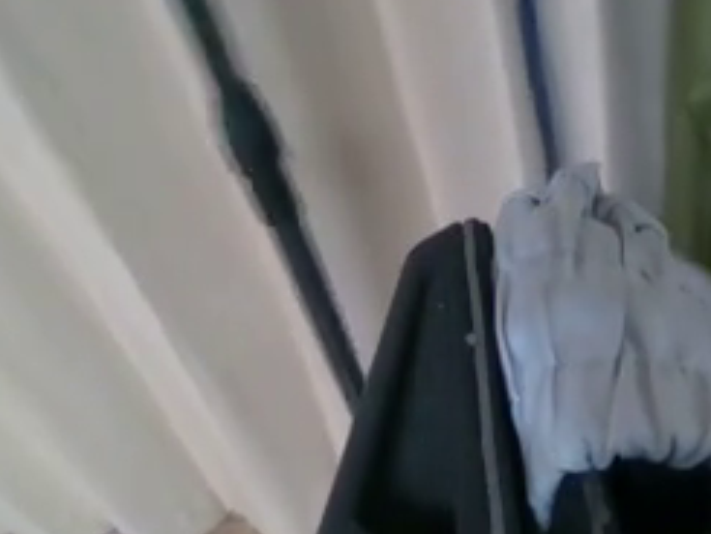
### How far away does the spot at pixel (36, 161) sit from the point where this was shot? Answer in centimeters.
87.0 centimeters

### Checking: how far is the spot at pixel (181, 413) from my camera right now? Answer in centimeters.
119.8 centimeters

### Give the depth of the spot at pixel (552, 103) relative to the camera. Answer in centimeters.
74.6 centimeters

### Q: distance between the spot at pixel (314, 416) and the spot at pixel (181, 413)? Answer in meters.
0.168 meters

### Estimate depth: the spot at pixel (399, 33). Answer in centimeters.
77.8 centimeters

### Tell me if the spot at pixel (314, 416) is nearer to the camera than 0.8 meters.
nope

